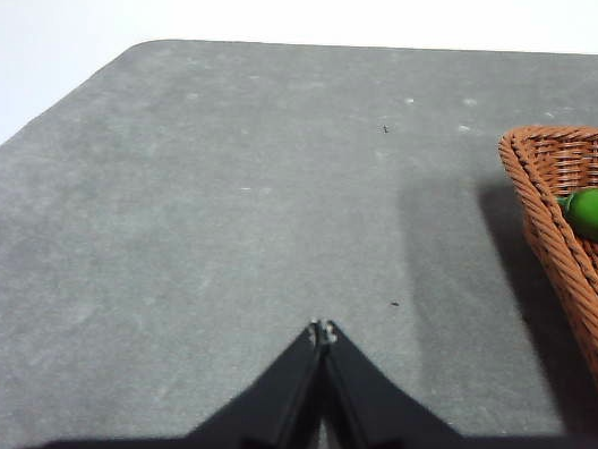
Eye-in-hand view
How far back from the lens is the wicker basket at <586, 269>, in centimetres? 22.4
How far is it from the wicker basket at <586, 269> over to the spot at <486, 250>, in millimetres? 118
